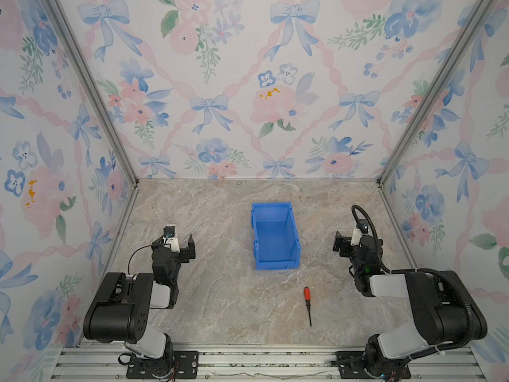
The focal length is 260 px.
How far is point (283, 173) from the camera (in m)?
1.234
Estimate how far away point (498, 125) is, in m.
0.694
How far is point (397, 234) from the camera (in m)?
1.056
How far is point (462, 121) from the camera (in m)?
0.814
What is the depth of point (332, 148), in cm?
112.5
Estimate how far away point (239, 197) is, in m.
1.166
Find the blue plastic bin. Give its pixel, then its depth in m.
(276, 241), 1.014 m
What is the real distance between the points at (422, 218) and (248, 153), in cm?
73.7
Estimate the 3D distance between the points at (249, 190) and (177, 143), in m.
0.375
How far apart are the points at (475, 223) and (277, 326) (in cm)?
66.9
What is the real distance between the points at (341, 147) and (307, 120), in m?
0.214
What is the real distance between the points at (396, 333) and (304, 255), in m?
0.421
